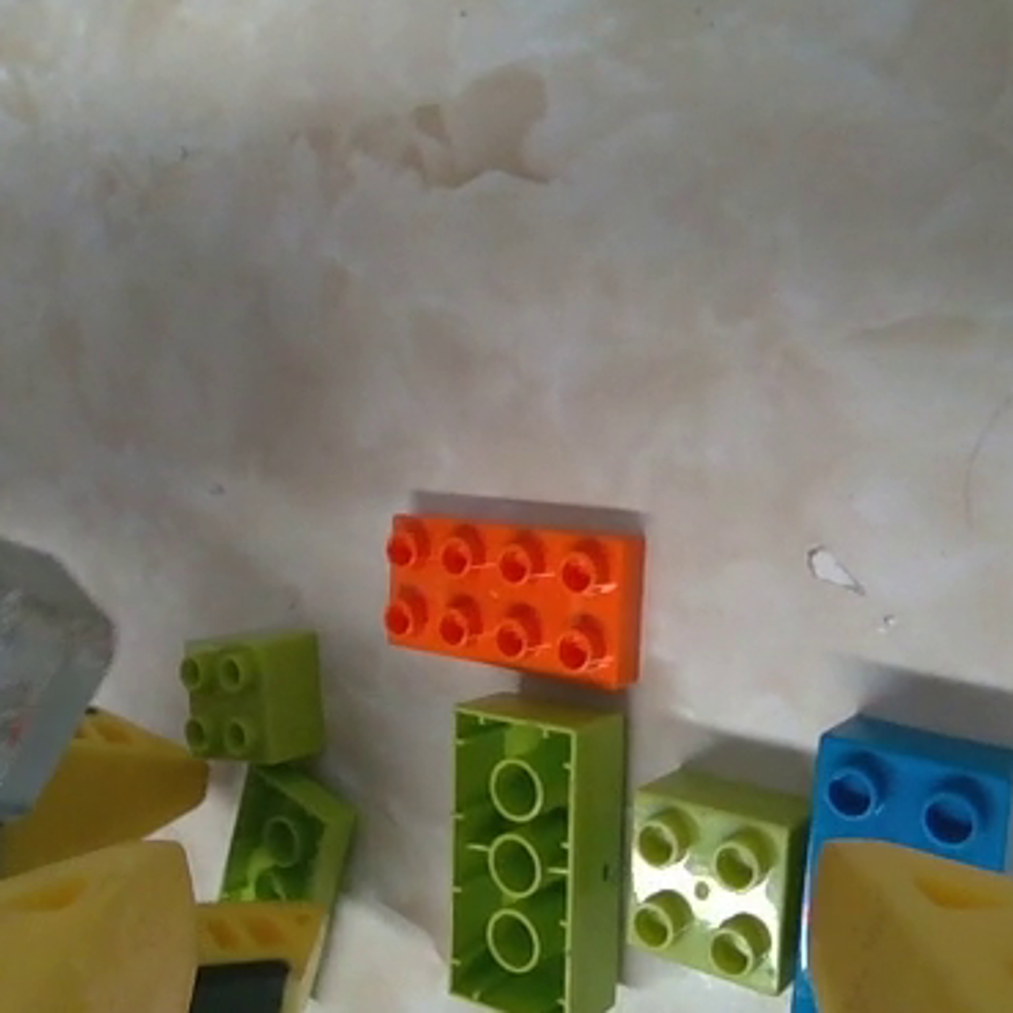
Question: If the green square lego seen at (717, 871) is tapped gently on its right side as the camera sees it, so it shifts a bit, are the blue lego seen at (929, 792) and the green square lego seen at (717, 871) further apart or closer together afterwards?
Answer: further apart

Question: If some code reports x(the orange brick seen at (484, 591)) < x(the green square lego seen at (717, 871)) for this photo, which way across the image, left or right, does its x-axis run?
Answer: right

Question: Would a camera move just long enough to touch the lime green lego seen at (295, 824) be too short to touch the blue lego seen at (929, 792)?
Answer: no

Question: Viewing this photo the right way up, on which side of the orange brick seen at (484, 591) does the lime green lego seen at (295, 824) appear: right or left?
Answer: left

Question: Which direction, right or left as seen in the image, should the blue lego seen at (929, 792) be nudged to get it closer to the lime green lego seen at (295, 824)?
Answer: left

